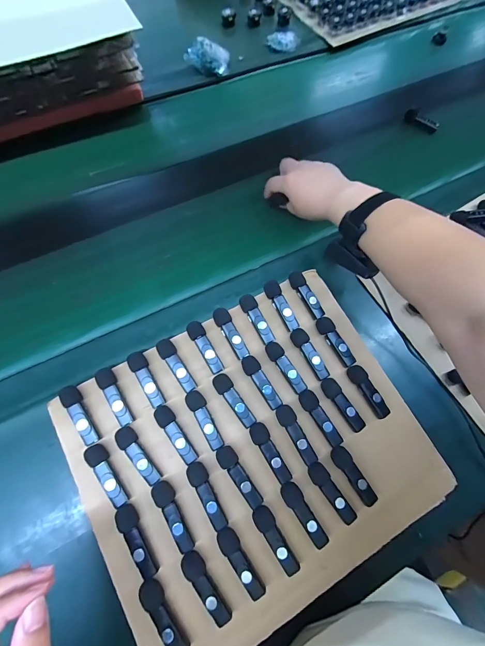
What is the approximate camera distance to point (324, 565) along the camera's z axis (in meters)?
0.30

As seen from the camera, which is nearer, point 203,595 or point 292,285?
point 203,595

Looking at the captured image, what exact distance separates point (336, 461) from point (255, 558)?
0.12 m

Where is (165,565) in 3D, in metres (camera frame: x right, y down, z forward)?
(-0.074, 0.233, 0.285)

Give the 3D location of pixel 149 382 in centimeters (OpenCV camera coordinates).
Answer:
(-9.9, 6.4, 31.8)

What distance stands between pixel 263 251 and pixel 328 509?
1.125 ft

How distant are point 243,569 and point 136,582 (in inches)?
4.08

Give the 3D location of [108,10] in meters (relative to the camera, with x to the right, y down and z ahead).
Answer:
(-0.206, -0.482, 0.459)

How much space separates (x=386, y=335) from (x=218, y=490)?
0.984ft

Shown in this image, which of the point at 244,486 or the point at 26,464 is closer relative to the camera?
the point at 244,486

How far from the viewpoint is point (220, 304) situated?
418 millimetres

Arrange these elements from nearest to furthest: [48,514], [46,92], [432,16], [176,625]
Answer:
[176,625]
[48,514]
[46,92]
[432,16]

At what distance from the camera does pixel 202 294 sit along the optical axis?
1.419 feet

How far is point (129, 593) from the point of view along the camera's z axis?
27.8 cm

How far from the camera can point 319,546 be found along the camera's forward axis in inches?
11.43

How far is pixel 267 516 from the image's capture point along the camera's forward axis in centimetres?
29.4

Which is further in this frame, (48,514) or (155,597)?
(48,514)

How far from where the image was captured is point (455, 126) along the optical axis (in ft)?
1.88

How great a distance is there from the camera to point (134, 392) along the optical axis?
0.33 m

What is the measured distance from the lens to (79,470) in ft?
1.00

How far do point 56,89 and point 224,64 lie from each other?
1.000 feet

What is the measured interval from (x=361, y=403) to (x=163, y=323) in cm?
27.1

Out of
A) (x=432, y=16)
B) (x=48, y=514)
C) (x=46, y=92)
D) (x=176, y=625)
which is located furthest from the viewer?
(x=432, y=16)
